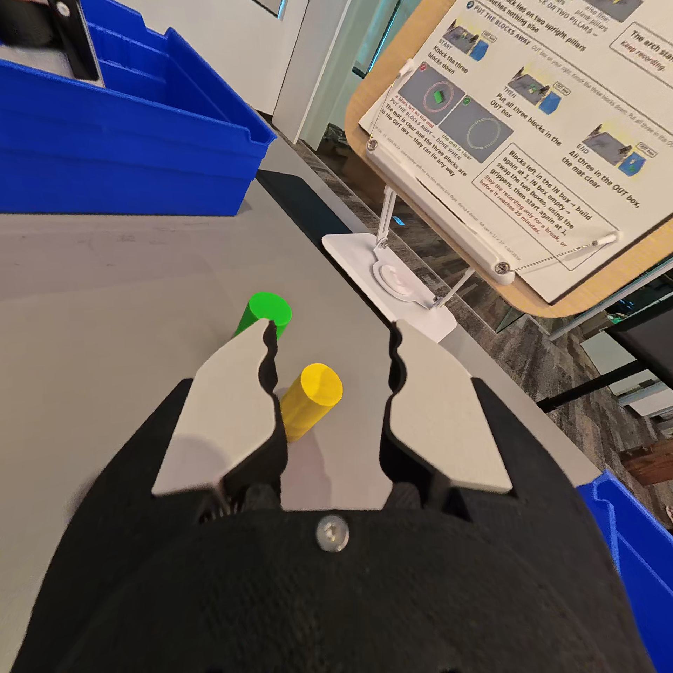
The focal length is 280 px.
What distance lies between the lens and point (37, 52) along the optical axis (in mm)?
198

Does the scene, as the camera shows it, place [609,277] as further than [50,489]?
Yes

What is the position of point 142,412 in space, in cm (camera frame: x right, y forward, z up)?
(-11.9, 17.3, -4.7)

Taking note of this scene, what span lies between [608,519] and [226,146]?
1.316 ft

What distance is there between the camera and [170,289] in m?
0.236

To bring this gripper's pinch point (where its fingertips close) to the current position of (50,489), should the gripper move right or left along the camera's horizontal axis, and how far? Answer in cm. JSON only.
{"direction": "left", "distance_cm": 13.6}

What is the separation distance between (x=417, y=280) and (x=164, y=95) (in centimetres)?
44.1

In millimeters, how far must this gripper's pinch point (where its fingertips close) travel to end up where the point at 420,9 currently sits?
379

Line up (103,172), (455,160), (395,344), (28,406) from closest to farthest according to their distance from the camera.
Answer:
(395,344), (28,406), (103,172), (455,160)

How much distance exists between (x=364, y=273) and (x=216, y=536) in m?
0.393

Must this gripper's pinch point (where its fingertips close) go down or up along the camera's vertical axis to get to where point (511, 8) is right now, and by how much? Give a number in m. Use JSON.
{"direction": "up", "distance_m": 0.299}

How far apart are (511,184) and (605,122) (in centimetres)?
7.9

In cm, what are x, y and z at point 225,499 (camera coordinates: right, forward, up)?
(-2.5, 6.4, -3.7)

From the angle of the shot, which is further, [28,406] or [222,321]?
[222,321]

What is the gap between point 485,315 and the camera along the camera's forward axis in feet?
8.883

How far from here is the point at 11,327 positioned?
0.166 meters

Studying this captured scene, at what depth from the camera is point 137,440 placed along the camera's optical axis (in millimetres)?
71

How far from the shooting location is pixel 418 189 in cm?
28.7

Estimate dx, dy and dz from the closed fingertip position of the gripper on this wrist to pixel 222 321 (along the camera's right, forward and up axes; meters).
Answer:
(-0.097, 0.098, 0.006)

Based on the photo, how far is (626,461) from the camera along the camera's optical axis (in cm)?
214.8

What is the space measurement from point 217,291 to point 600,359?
473.2cm

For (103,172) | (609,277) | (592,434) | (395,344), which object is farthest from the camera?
(592,434)

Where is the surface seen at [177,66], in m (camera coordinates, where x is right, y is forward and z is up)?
(-0.189, 0.335, 0.321)

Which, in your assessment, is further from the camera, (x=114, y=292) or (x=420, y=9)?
(x=420, y=9)

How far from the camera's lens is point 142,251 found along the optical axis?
0.247 meters

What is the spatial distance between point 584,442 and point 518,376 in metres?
0.633

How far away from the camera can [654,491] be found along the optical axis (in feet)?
7.080
